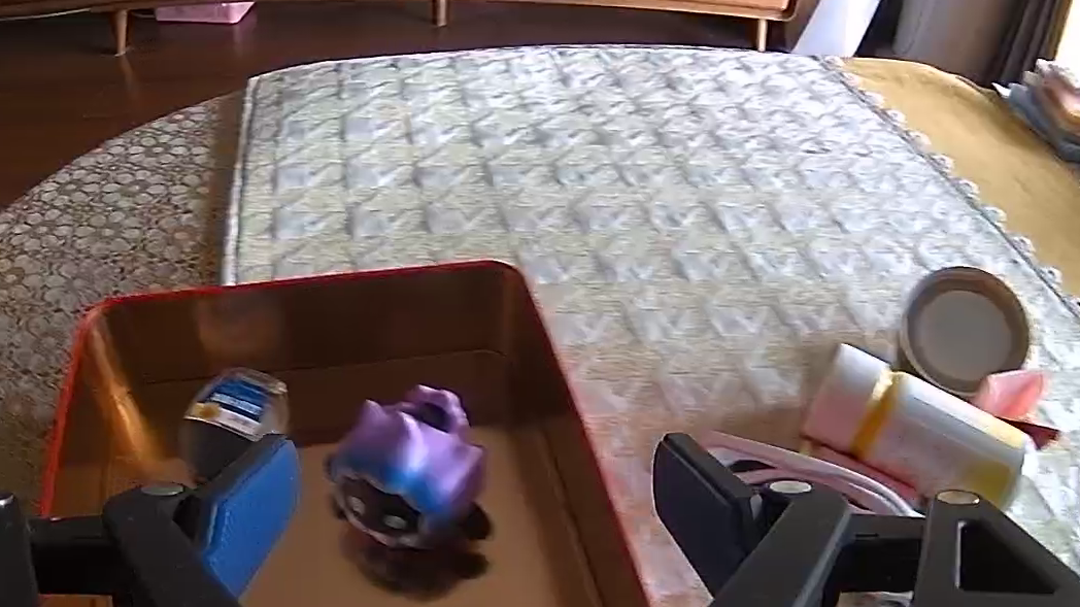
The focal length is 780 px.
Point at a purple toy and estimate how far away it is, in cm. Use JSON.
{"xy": [406, 476], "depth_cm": 24.5}
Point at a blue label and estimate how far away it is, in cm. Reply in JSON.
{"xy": [234, 414], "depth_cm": 29.1}
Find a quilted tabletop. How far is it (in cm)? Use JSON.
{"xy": [589, 155], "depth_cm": 50.2}
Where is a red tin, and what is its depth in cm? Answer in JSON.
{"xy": [583, 458], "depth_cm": 25.5}
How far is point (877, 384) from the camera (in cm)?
29.3
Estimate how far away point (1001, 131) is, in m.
0.594
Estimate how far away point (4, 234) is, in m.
0.420
